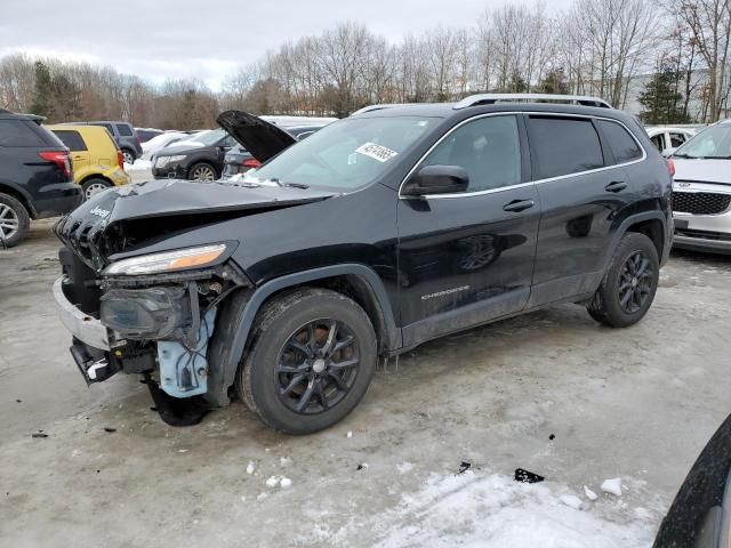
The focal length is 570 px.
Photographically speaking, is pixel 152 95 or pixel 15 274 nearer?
pixel 15 274

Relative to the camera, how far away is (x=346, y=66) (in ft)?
155

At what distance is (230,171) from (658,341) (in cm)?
798

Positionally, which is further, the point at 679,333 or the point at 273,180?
the point at 679,333

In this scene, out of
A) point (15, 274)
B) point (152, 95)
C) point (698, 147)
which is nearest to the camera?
point (15, 274)

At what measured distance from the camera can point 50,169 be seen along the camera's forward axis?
26.7 ft

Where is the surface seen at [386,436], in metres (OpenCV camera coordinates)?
(0.12, 0.90, 3.15)

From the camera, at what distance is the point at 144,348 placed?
2.83 meters

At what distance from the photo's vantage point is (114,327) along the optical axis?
8.65 feet

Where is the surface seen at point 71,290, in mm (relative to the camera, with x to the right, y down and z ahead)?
(-1669, 94, 3229)

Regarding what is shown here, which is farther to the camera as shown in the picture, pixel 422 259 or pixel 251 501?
pixel 422 259

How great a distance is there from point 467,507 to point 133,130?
27.8 m

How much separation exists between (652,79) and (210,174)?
2955 centimetres

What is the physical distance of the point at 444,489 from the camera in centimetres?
268

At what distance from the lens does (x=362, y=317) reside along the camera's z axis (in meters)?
3.12

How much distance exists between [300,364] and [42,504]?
134cm

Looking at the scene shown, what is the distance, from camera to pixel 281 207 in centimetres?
291

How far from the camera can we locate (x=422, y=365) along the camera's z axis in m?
4.07

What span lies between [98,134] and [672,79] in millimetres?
31998

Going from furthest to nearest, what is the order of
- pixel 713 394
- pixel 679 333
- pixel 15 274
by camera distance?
pixel 15 274
pixel 679 333
pixel 713 394

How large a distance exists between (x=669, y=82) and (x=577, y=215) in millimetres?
34254

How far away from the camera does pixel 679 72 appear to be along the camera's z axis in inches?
1278

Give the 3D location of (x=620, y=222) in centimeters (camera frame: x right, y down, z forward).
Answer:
(197, -40, 439)
